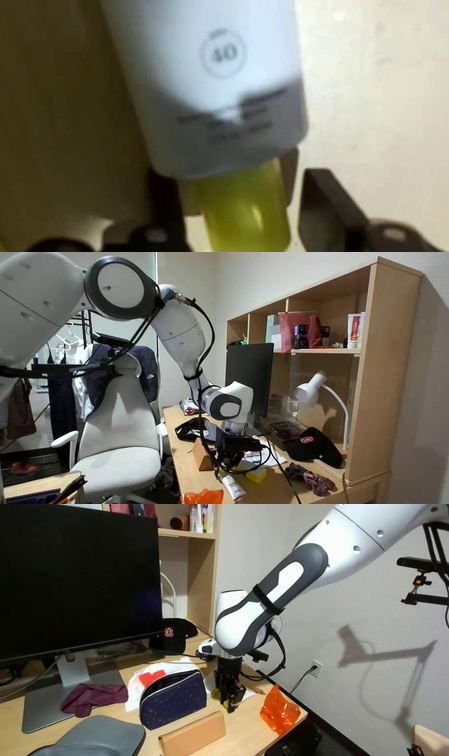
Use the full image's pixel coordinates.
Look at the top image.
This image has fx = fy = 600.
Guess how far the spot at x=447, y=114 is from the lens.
19.3 centimetres.
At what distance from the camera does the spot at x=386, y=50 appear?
17.8 centimetres.
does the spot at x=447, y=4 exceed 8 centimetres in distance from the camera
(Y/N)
Y.
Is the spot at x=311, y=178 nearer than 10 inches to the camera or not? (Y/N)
Y.
